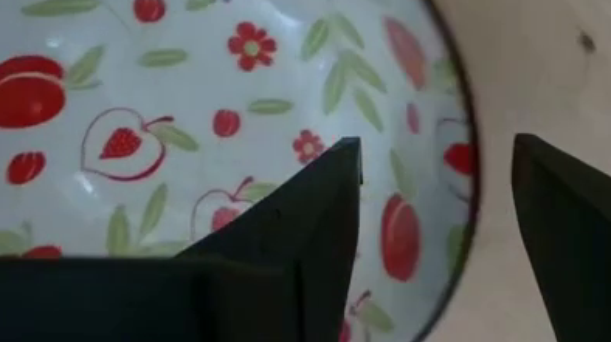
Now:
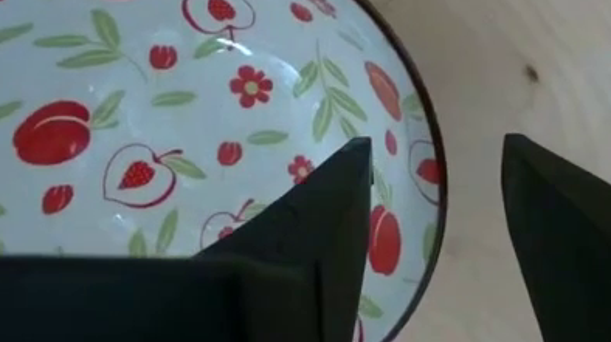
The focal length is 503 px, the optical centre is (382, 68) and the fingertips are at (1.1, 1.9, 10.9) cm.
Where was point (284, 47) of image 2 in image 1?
out of view
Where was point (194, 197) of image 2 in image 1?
[186, 171]
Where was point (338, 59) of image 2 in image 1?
[353, 15]
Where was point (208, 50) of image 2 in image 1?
[202, 1]
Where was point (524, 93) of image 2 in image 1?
[578, 66]
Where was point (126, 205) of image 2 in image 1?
[108, 177]
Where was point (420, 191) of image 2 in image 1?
[447, 182]
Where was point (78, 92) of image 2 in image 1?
[54, 47]
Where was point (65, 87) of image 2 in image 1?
[33, 38]
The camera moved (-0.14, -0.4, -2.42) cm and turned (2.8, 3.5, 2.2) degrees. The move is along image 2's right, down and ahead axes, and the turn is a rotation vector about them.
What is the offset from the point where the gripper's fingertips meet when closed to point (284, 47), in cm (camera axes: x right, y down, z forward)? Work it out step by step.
Same point in image 1: out of view, so can't triangulate
Depth ≈ 14.3 cm
Right of the camera = (x - centre x) · depth / focal length = (284 - 382) · 14.3 / 503 = -2.8 cm
Down from the camera = (y - centre y) · depth / focal length = (47 - 68) · 14.3 / 503 = -0.6 cm
From the fingertips = (right, down, depth) - fingertips = (-2.8, -0.6, 14.3) - (1.1, 1.9, 10.9) = (-3.9, -2.5, 3.4) cm
If I closed now, would that point be between the fingertips? no
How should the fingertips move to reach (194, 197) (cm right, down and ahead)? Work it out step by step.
Same point in image 1: (186, 171)
Lens distortion: small
Corrected for the turn = (186, 171) rotated by (-2.8, -3.5, -2.2) degrees = (152, 208)
Parallax in x = 152 - 194 = -42 px
Pixels from centre = 152 - 382 = -230 px
Depth = (focal length · move right - pixels from centre · move ahead) / parallax = (503 · (-0.14) - (-230) · (-2.42)) / (-42) = (-70.42 - 556.6) / (-42) = -627.02 / (-42) = 14.9 cm
Right of the camera = (x - centre x) · depth / focal length = (194 - 382) · 14.9 / 503 = -5.6 cm
Down from the camera = (y - centre y) · depth / focal length = (197 - 68) · 14.9 / 503 = 3.8 cm
From the fingertips = (right, down, depth) - fingertips = (-5.6, 3.8, 14.9) - (1.1, 1.9, 10.9) = (-6.7, 1.9, 4.0) cm
If I closed now, would that point be between the fingertips? no
